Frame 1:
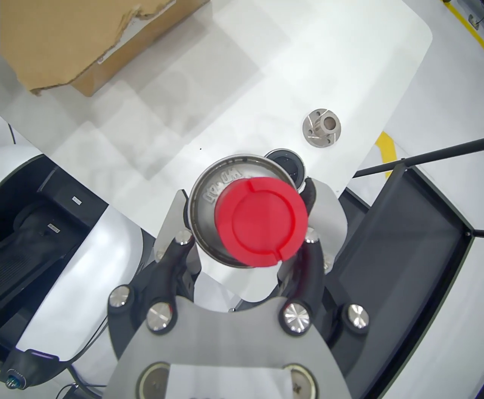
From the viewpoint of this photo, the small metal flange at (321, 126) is 0.241 m away.
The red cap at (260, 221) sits 0.072 m from the camera.
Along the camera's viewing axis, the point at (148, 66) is 0.242 m out.
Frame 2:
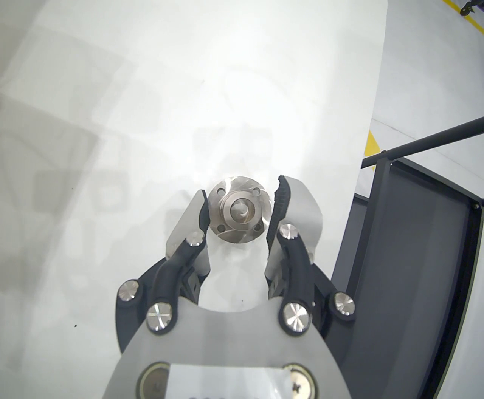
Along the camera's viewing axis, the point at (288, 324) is 0.054 m out.
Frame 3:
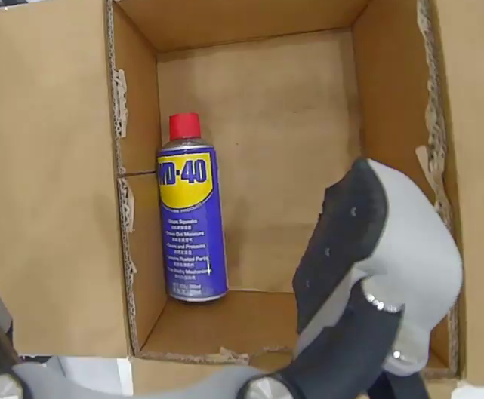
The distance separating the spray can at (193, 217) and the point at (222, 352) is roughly 0.126 m.
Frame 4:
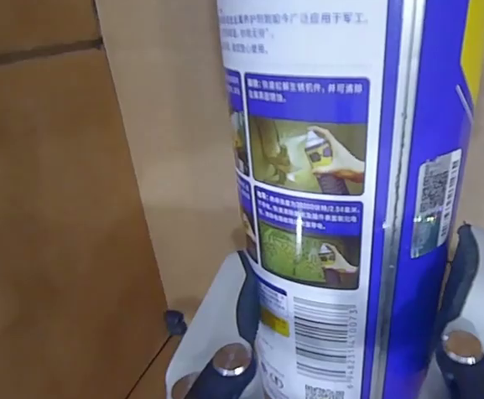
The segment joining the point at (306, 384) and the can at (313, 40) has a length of 0.081 m.
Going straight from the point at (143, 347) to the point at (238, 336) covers 0.135 m.
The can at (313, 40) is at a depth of 0.075 m.
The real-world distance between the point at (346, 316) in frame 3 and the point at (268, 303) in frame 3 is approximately 0.334 m.
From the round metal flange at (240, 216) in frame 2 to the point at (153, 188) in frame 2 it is 0.083 m.
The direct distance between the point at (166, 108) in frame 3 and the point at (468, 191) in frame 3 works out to 0.295 m.
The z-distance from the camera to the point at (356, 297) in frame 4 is 0.086 m.
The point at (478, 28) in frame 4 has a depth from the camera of 0.072 m.
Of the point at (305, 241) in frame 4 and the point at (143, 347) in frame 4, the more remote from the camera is the point at (143, 347) in frame 4.
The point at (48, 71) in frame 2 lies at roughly 0.143 m from the camera.
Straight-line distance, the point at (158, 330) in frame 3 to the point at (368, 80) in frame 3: 0.317 m.
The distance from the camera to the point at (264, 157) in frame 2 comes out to 0.167 m.
